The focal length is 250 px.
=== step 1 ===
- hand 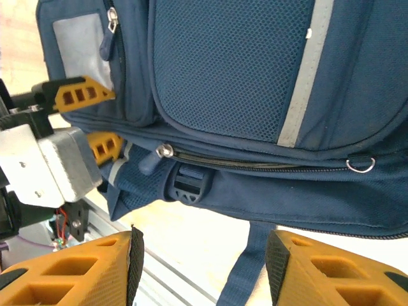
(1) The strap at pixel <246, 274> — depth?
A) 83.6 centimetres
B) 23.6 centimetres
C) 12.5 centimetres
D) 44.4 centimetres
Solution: B)
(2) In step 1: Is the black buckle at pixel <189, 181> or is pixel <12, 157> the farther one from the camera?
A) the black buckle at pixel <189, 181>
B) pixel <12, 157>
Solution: A)
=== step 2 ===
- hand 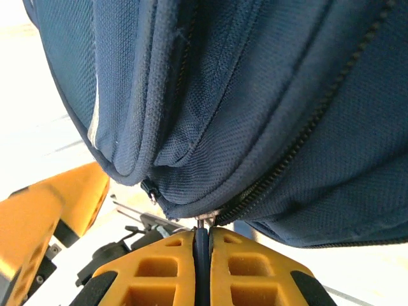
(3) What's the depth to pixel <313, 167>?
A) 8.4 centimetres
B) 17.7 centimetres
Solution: A)
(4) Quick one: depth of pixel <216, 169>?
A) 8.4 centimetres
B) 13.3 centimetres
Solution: A)
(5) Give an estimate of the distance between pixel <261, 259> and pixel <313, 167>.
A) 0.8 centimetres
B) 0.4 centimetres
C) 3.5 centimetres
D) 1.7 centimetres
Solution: C)
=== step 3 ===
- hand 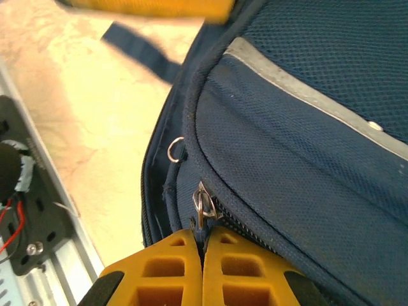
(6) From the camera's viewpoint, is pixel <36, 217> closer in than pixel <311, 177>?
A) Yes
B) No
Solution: B)
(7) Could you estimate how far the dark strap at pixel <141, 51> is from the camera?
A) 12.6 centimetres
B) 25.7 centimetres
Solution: B)
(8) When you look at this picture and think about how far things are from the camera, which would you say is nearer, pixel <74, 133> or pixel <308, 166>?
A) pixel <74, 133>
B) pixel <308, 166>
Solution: B)
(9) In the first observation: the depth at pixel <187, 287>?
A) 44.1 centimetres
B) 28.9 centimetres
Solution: B)
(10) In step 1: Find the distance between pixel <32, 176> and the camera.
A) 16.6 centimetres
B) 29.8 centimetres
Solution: A)
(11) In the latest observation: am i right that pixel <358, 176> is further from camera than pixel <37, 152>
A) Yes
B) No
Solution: B)
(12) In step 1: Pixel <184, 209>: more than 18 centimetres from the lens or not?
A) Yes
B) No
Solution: A)
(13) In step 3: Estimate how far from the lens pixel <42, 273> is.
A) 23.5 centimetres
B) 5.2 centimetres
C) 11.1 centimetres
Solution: A)
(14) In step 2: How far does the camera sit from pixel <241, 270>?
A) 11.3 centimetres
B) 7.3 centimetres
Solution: B)
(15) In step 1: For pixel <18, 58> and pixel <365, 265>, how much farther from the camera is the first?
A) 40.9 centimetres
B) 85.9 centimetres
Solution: A)
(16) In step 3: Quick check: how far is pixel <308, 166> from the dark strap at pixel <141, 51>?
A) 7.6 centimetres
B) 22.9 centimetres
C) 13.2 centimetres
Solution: B)
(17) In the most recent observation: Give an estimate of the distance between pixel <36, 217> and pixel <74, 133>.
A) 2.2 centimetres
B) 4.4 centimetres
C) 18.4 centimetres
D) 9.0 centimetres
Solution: D)
